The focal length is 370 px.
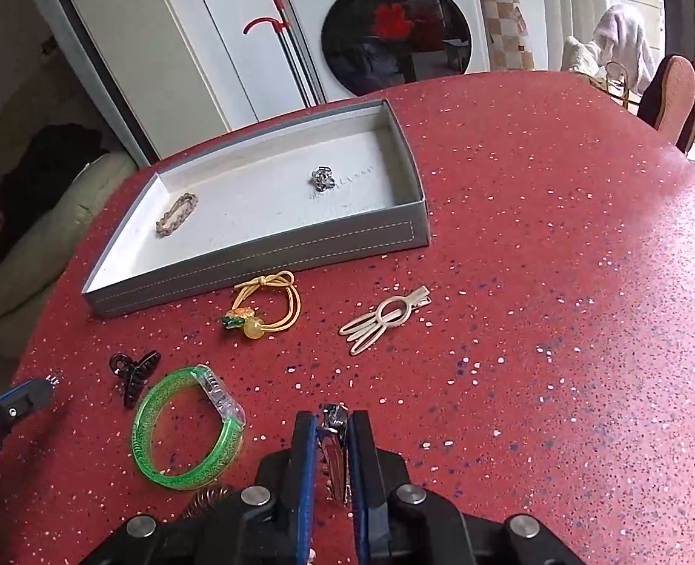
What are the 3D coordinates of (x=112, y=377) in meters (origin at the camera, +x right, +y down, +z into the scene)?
(-0.181, 0.069, 0.240)

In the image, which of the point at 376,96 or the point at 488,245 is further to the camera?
the point at 376,96

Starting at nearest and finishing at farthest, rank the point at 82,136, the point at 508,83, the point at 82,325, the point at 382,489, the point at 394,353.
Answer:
the point at 382,489 < the point at 394,353 < the point at 82,325 < the point at 508,83 < the point at 82,136

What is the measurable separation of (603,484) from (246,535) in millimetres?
155

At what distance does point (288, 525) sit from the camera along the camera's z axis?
6.1 cm

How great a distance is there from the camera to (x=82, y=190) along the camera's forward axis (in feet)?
2.785

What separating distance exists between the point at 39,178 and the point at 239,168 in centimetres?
109.6

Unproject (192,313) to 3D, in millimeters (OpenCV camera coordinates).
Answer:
(-116, 21, 263)

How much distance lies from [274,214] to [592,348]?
260 millimetres

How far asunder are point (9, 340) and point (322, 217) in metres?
1.455

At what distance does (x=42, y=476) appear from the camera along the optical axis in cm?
19.1

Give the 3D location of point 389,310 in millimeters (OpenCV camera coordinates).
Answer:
(25, 16, 219)

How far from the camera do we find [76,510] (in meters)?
0.166

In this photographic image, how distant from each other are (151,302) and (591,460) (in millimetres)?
319

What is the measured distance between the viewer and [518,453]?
0.144 metres

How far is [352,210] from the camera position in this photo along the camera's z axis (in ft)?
0.945

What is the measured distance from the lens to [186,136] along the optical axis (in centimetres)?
100.8

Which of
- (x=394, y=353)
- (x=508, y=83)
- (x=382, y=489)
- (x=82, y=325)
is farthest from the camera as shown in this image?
(x=508, y=83)

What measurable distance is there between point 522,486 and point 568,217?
0.190 meters

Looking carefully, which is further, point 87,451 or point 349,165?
point 349,165

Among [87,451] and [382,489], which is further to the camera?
[87,451]

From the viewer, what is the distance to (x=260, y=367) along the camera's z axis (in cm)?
21.3

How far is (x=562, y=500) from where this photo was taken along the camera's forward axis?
12.2 cm
